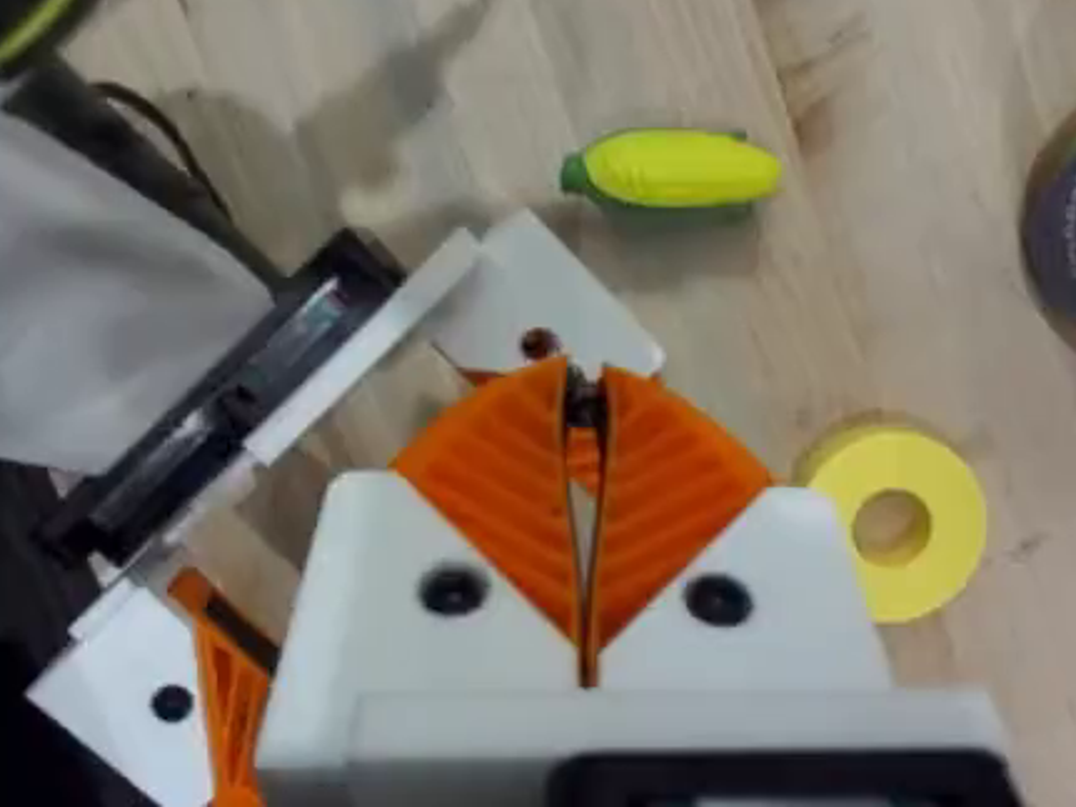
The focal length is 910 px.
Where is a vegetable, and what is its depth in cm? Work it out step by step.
Pixel: (672, 171)
Edges: (560, 169), (782, 169)
Apparent size = 782 − 560 = 222 px
Physical size ≈ 9.2 cm
Distance = focal length × physical size ÷ apparent size = 910 × 9.2 ÷ 222 = 37.7 cm
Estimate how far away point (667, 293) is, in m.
0.41
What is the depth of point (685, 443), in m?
0.17
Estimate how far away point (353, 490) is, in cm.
15.4
